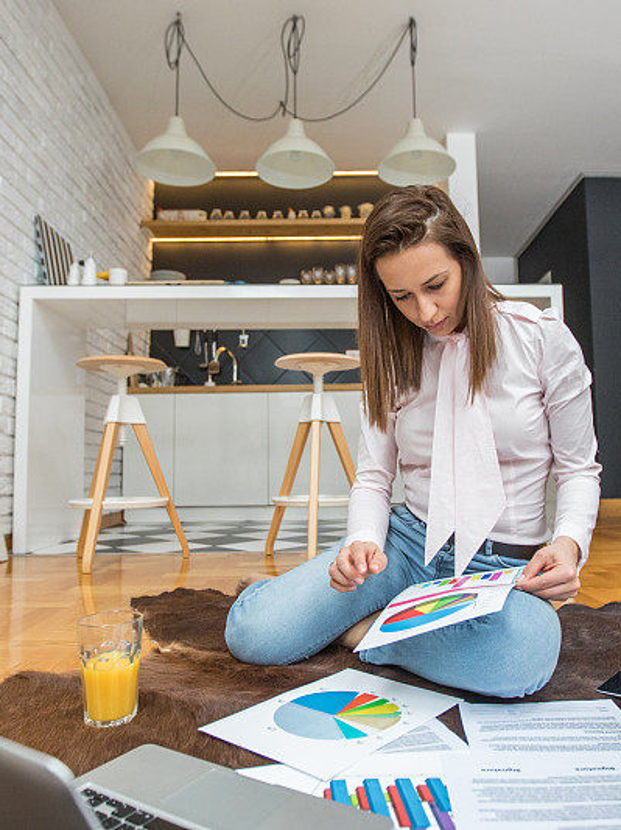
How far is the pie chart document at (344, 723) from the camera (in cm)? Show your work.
Opposite edges: (201, 731), (456, 699)
Physical size ≈ 31.9 cm
Apparent size = √((456 - 201)² + (731 - 699)²) = 257 px
Focal length ≈ 660 px
Depth = focal length · physical size / apparent size = 660 · 31.9 / 257 = 81.9 cm
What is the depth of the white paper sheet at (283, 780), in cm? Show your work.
Opposite edges: (238, 769), (324, 792)
Physical size ≈ 9.1 cm
Apparent size = √((324 - 238)² + (792 - 769)²) = 89 px
Depth = focal length · physical size / apparent size = 660 · 9.1 / 89 = 67.5 cm
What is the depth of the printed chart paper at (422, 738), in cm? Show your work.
Opposite edges: (378, 750), (465, 742)
Physical size ≈ 10.0 cm
Apparent size = √((465 - 378)² + (750 - 742)²) = 87 px
Depth = focal length · physical size / apparent size = 660 · 10.0 / 87 = 75.9 cm
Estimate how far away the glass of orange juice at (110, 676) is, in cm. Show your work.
Opposite edges: (109, 611), (115, 726)
Physical size ≈ 14.8 cm
Apparent size = √((115 - 109)² + (726 - 611)²) = 115 px
Depth = focal length · physical size / apparent size = 660 · 14.8 / 115 = 84.9 cm
